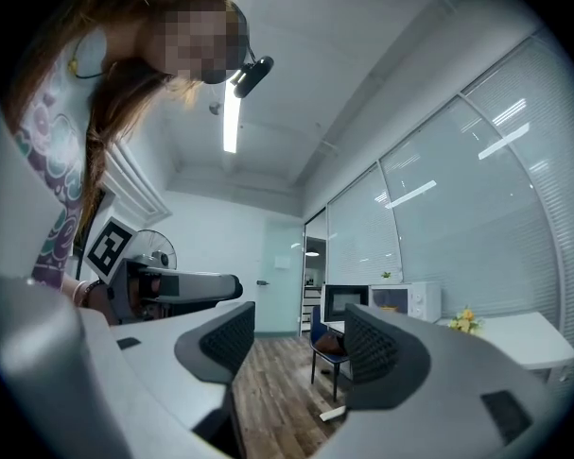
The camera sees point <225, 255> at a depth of 8.1 feet.
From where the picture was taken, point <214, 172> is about 9.7 feet away.
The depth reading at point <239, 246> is 8.5 feet.
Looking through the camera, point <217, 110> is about 4.6 feet away.
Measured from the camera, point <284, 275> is 8.5 feet away.
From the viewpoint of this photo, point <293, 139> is 7.6 feet away.
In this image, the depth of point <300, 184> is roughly 11.3 feet.
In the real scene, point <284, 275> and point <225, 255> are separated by 3.7 feet, point to point.
